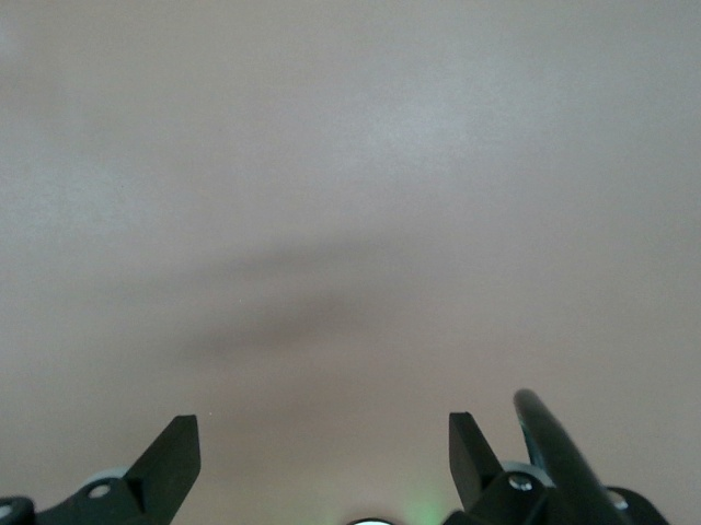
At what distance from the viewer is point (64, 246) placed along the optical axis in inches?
24.19

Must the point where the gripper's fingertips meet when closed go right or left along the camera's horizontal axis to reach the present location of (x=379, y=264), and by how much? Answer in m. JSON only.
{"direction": "right", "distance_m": 0.048}

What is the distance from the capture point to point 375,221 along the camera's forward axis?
0.593 metres

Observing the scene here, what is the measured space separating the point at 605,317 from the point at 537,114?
12.07 inches

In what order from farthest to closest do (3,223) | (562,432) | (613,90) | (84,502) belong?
(3,223), (613,90), (562,432), (84,502)

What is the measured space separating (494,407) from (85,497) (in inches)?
24.89

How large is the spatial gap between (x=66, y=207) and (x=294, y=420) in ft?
1.508

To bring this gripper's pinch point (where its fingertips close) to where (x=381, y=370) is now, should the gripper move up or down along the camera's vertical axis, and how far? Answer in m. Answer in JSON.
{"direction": "down", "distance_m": 0.100}

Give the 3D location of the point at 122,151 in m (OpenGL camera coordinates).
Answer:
(-0.320, 0.157, -0.583)

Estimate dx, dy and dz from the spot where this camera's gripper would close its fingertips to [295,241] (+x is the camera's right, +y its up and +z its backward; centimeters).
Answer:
(-7.2, 9.2, -43.9)

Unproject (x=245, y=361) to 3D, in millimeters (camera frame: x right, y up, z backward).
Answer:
(-162, -147, -640)

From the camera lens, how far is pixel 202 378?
25.59 inches

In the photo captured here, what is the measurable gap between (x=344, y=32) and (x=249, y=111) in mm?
162

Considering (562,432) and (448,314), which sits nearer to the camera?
(562,432)

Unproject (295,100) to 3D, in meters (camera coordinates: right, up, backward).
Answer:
(-0.078, 0.220, -0.566)

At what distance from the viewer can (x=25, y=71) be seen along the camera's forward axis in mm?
566

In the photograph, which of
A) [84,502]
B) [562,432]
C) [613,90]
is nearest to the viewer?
[84,502]

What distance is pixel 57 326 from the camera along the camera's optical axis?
641mm

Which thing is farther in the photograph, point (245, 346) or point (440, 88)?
point (245, 346)

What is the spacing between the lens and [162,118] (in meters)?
0.573

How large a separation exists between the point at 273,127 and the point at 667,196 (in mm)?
544

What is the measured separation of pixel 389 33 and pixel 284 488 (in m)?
0.698

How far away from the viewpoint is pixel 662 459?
653 millimetres

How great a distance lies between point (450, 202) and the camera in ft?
1.917

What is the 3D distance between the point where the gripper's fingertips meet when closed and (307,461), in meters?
0.573

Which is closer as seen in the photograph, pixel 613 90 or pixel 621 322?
pixel 613 90

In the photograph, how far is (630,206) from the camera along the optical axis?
0.576 meters
